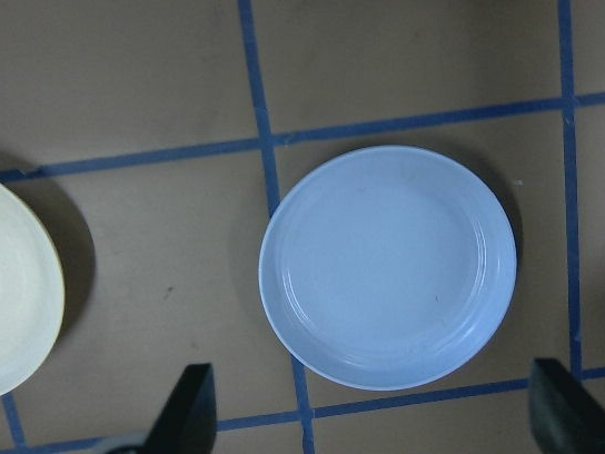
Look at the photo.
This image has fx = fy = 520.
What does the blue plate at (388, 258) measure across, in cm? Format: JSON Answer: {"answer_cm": 20.3}
